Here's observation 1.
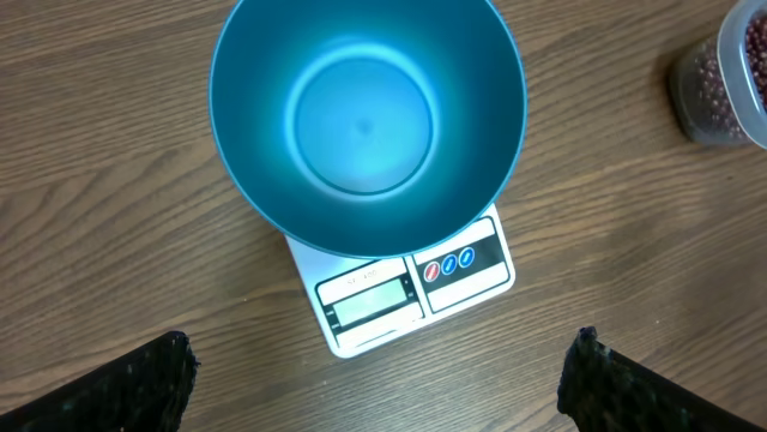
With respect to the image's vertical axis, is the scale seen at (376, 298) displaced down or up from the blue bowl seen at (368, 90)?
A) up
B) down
B)
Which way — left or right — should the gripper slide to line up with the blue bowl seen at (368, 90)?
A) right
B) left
B)
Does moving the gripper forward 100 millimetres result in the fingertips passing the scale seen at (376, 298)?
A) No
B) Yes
A)
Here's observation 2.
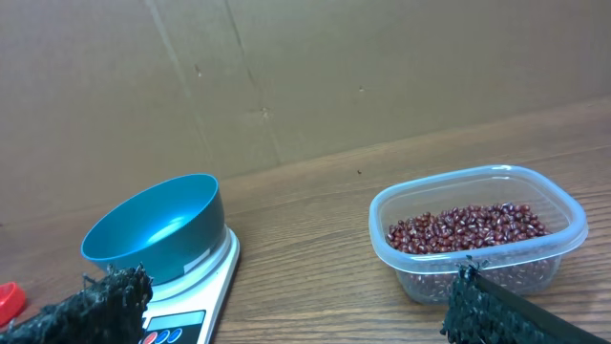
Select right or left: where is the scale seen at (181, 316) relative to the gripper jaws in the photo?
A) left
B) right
A)
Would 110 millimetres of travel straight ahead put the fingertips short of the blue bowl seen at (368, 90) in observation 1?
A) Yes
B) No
A)
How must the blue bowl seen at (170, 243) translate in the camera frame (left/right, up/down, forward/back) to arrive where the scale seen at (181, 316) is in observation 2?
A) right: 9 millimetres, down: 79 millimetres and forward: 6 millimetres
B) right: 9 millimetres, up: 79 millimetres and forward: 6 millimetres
A)
